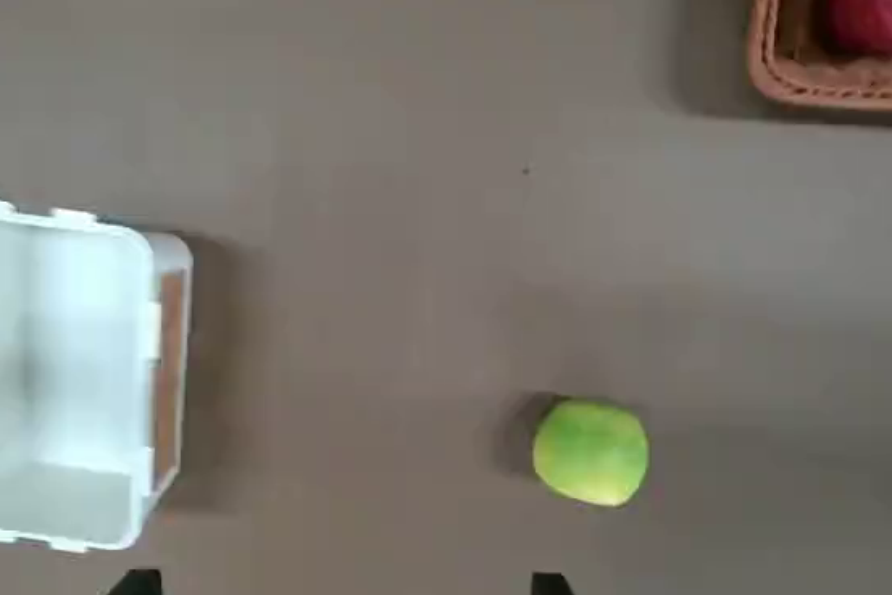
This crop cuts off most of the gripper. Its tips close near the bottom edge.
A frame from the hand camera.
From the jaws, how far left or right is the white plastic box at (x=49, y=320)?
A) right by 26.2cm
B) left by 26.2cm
B
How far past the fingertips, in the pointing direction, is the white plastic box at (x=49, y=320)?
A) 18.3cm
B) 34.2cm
B
